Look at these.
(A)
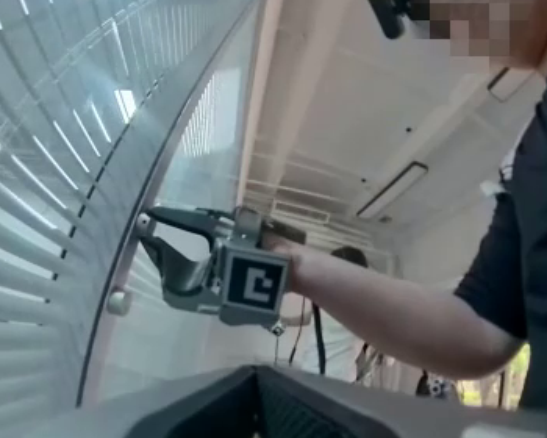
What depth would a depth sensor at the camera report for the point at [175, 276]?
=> 22 cm.
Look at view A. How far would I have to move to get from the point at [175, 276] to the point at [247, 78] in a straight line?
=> 137 cm.
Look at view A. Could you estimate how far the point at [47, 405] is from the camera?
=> 12 cm.
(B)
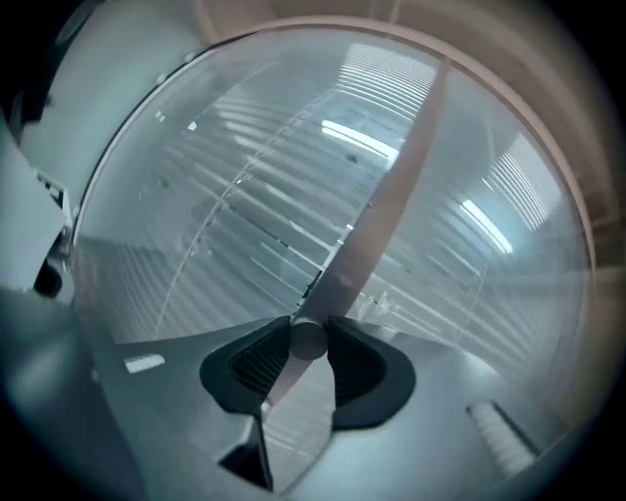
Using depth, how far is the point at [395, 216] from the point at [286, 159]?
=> 16 cm.
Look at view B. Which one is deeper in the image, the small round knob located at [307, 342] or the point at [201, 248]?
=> The point at [201, 248].
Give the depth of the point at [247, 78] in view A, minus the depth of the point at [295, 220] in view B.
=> 111 cm.
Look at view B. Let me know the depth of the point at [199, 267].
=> 17 cm.
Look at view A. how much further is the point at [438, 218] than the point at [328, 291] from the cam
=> 357 cm.
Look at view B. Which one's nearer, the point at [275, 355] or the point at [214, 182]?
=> The point at [275, 355].
